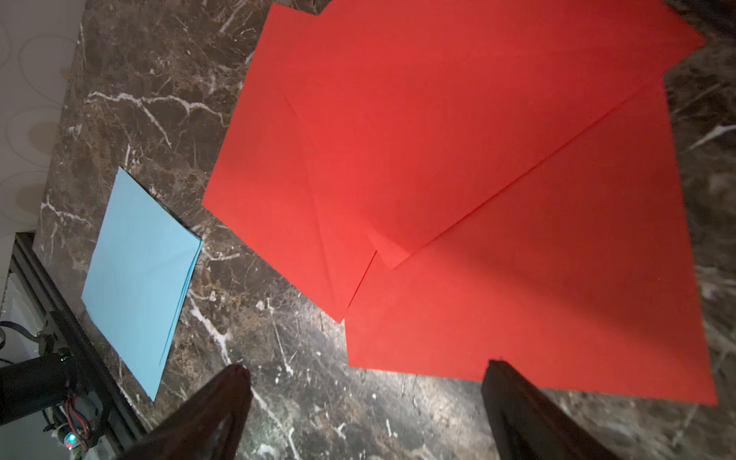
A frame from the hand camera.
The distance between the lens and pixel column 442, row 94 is 16.9 centimeters.
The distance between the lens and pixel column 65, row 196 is 39.7 centimeters.
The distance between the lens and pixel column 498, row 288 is 15.3 centimeters.
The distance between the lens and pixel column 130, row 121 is 32.6 centimeters.
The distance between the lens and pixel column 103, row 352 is 33.8 centimeters.
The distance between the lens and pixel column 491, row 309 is 15.5 centimeters.
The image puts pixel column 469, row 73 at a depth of 16.3 centimeters.
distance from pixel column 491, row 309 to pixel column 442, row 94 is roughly 13.1 centimeters
